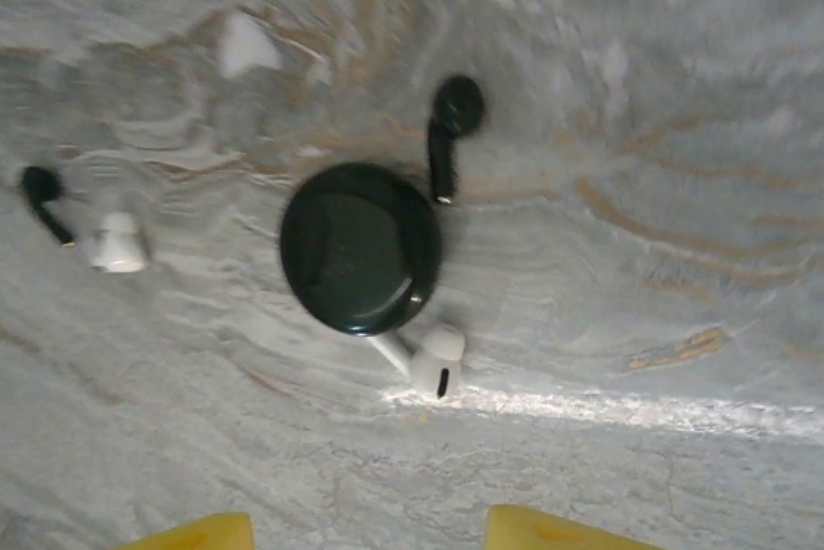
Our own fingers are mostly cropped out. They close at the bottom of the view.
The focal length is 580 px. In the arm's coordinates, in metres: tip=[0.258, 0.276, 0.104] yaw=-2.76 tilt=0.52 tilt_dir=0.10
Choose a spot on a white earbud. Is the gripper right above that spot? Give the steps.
White earbud: at (432, 361)
Spot straight below the gripper: (512, 358)
Gap right in the image ≈ -0.019 m
Gap up in the image ≈ 0.000 m
Image right, in the arm's axes = (cos(yaw), sin(yaw)) = (cos(-2.76), sin(-2.76)) = (-0.928, -0.372)
Image up, in the arm's axes = (-sin(yaw), cos(yaw)) = (0.372, -0.928)
Move = gap right * image right + gap up * image up = -0.019 * (-0.928, -0.372) + 0.000 * (0.372, -0.928) = (0.018, 0.007) m
Target = tip + move = (0.258, 0.276) + (0.018, 0.007) = (0.276, 0.283) m
Length of the move = sqrt(0.018^2 + 0.007^2) = 0.019 m
Lined up (within 0.02 m)? 0.019 < 0.02, so yes
